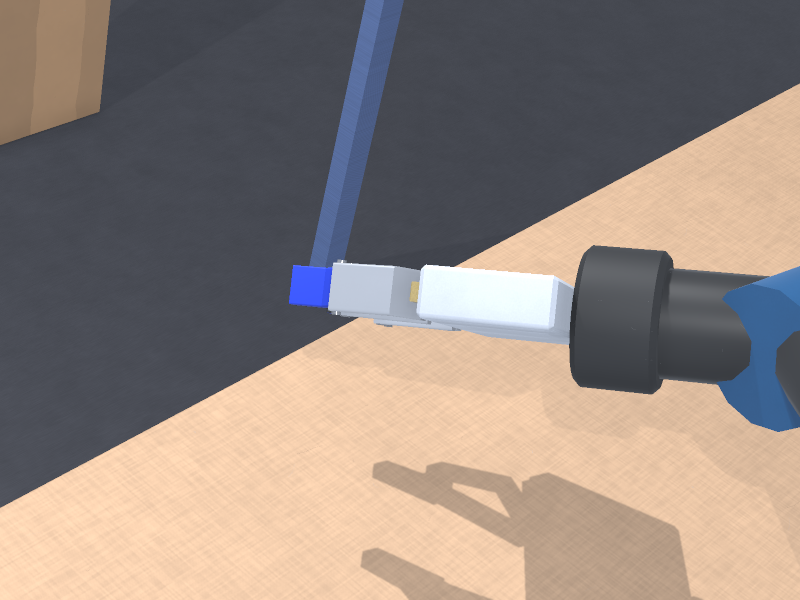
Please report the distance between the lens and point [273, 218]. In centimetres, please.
Maybe 252.8cm.
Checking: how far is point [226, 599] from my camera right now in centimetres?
Maybe 72.5cm.
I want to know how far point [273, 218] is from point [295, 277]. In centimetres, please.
Approximately 179.9cm.
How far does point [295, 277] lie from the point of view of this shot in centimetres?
Roughly 74.1cm.
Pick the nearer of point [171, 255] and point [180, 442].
The nearer one is point [180, 442].
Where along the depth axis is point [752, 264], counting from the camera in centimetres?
The depth is 105.6cm.
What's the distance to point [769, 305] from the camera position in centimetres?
It's 67.5cm away.
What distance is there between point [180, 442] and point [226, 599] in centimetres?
Close to 10.8cm.
